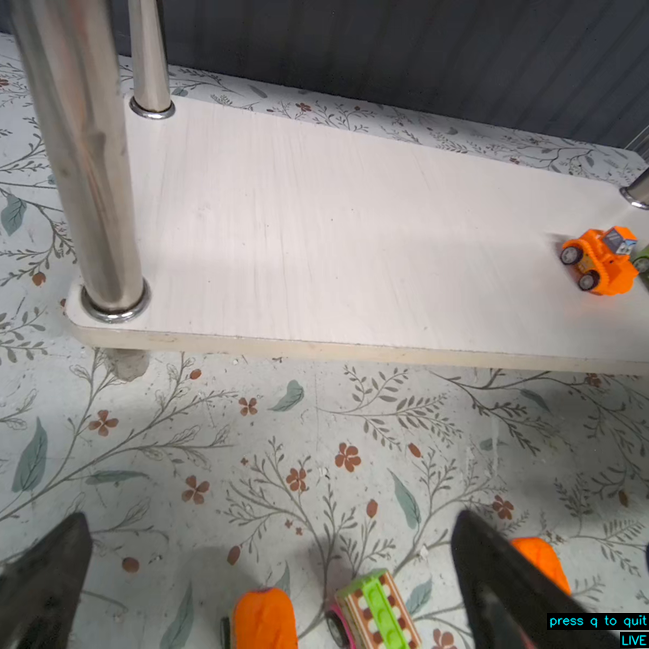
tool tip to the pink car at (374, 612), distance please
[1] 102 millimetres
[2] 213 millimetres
[1] 102 millimetres
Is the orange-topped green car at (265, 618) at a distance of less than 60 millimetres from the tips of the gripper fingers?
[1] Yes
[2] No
[2] No
